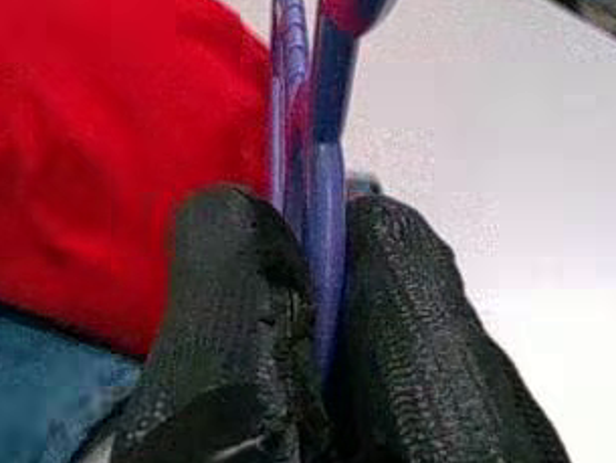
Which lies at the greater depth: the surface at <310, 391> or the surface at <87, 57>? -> the surface at <87, 57>
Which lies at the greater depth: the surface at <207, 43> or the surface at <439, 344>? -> the surface at <207, 43>
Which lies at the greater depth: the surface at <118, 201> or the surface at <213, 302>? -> the surface at <118, 201>
